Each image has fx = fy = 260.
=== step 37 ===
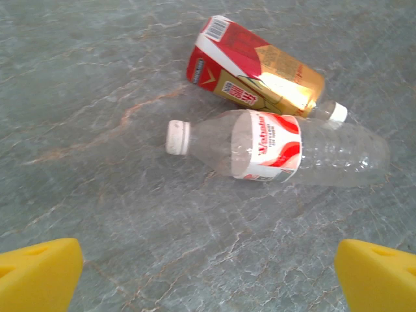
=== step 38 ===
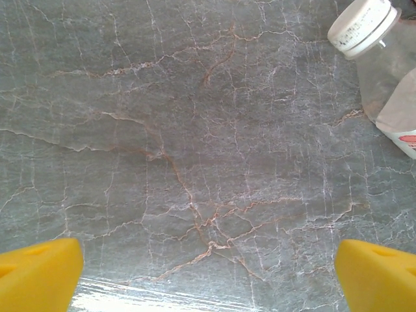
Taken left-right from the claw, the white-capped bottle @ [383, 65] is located 5.1 in to the right.
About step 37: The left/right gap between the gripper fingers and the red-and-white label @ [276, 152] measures 2.4 in to the right.
